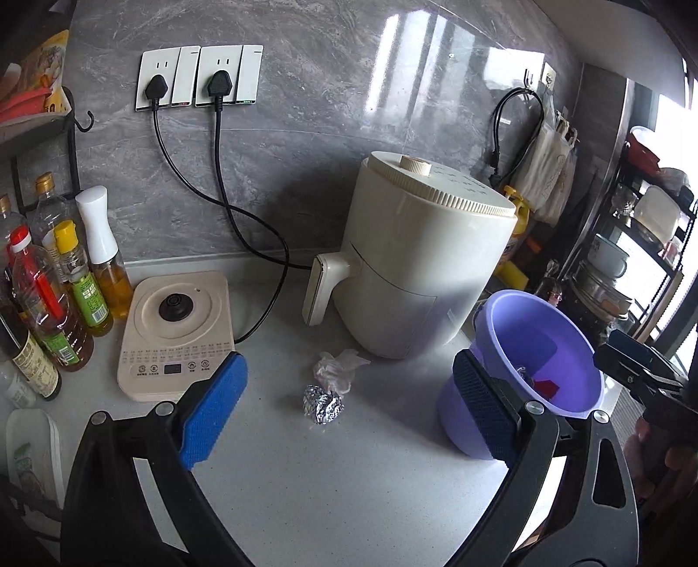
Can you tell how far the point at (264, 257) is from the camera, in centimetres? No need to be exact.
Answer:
44 cm
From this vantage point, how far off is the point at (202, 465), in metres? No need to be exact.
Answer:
0.21 m
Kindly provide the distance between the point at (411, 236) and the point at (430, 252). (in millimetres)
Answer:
27 mm
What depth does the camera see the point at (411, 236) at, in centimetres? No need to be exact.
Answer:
27 cm
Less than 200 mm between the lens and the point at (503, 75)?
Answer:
no
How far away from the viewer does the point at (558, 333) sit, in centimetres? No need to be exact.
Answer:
29 cm
